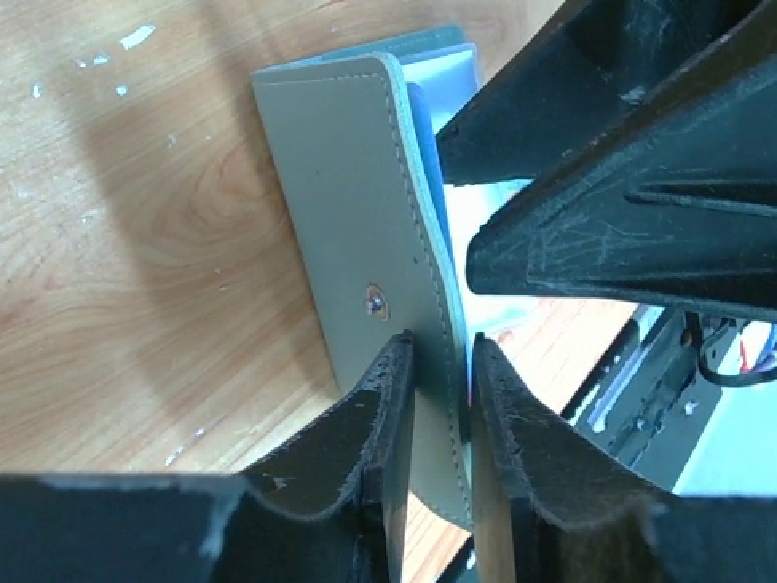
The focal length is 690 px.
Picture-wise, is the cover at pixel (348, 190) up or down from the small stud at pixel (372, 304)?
up

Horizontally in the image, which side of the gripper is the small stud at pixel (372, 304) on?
left

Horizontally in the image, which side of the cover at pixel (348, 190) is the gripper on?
right

